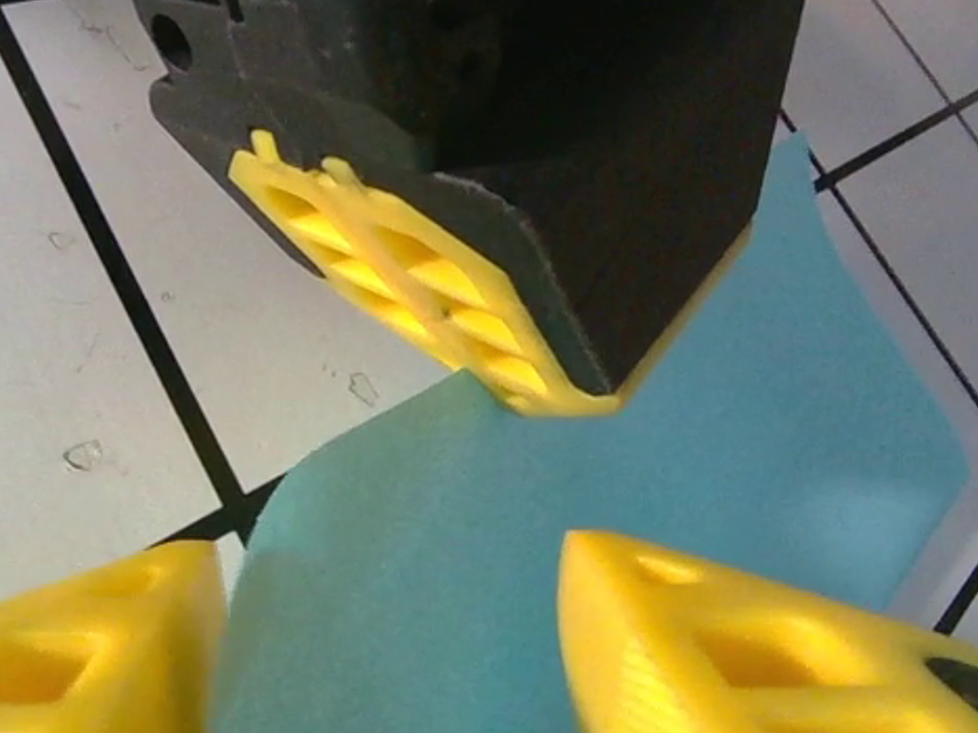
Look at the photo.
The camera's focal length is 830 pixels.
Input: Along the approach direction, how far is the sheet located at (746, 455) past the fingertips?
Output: 75 mm
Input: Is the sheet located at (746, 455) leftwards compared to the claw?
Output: nope
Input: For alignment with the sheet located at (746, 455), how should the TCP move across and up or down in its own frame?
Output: right 80 mm, down 42 mm
